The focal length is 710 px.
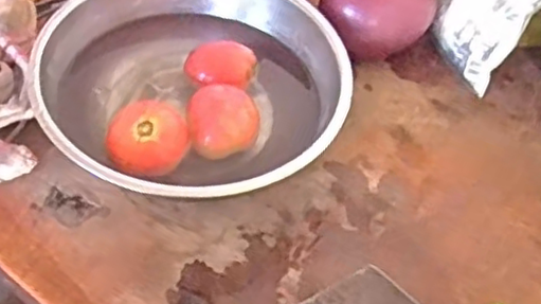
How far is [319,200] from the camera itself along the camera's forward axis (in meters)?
0.56

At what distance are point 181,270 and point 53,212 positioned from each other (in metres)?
0.11

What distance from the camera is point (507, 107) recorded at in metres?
0.63

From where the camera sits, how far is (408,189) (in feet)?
1.86

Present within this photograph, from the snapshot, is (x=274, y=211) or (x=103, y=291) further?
(x=274, y=211)

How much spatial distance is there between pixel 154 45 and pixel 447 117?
258 mm

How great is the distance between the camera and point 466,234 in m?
0.55

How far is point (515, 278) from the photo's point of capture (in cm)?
52.6

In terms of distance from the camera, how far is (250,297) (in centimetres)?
49.8

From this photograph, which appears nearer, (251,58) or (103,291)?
(103,291)

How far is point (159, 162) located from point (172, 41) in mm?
151

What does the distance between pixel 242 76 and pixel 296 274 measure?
0.17m

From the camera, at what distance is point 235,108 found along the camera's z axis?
53.6 centimetres

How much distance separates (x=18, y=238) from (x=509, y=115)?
0.41m

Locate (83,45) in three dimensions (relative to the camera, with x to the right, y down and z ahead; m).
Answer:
(-0.157, -0.089, 0.580)

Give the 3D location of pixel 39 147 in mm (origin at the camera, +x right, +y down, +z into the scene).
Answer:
(-186, -3, 556)

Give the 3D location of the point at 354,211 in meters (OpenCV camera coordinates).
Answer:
(0.063, 0.045, 0.557)

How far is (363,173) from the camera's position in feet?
1.90

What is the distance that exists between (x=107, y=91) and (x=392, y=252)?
0.26 meters

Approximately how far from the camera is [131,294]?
48.8 cm
